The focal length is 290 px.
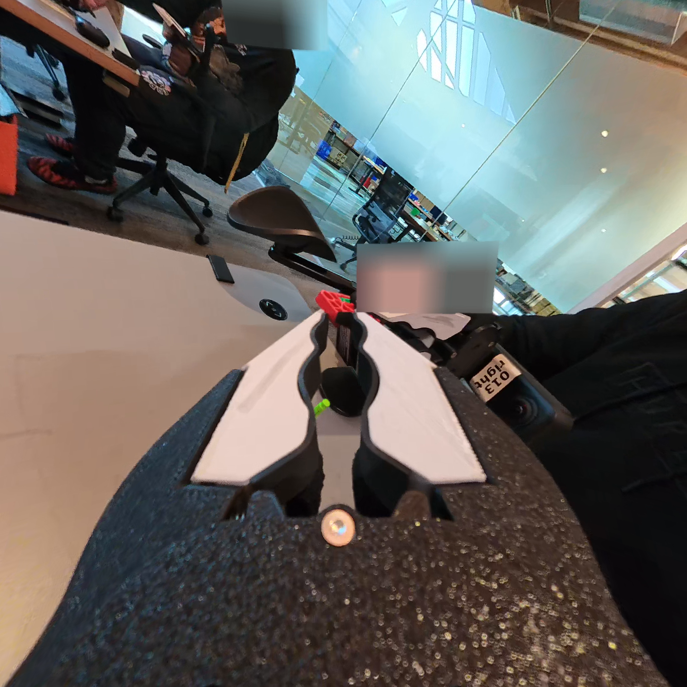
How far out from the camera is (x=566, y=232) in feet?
4.648

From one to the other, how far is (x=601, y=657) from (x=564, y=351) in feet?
1.544

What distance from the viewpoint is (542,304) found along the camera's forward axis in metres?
3.616

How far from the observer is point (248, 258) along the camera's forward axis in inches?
73.28

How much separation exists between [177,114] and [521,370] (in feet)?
5.175

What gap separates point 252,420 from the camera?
0.252 feet

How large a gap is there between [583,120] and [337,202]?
2.985 metres

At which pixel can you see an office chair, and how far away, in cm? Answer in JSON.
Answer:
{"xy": [282, 219], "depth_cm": 30.9}

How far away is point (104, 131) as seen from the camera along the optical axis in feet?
3.706

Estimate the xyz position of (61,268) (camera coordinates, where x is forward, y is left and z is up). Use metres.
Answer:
(0.210, 0.206, 0.055)

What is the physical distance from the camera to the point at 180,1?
43.69 inches

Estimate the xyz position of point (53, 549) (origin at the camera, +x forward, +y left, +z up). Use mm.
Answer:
(120, 121, -86)

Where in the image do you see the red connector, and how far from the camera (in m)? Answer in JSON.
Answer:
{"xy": [332, 303], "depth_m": 0.159}

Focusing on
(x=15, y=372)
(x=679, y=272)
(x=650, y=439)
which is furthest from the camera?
(x=679, y=272)

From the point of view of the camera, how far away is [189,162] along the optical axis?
137.5cm

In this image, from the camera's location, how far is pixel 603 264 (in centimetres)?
132.0

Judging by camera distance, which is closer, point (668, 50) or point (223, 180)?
point (223, 180)

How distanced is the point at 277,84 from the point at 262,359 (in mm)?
1644

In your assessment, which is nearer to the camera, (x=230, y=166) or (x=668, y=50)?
(x=230, y=166)
